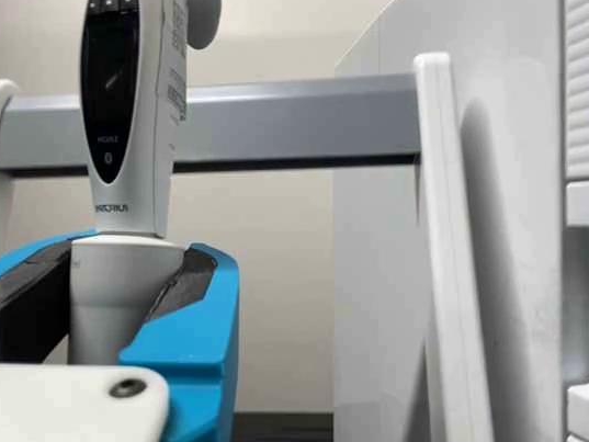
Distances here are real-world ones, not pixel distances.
Going straight from pixel (81, 188) to pixel (291, 267) covers 17.7 inches.
Going straight from pixel (312, 342) to pixel (260, 354) covers 4.0 inches.
Going straight from pixel (498, 11) to pixel (341, 382) covers 15.6 inches.
From where the picture was taken, pixel (498, 11) is about 10.3 inches away.
Of the two, pixel (498, 71) and pixel (291, 267), the one nearest the camera is pixel (498, 71).
Measured from the camera, pixel (81, 188) is 37.6 inches away.
The extra depth of pixel (312, 342) over pixel (341, 382) is 14.8 inches.
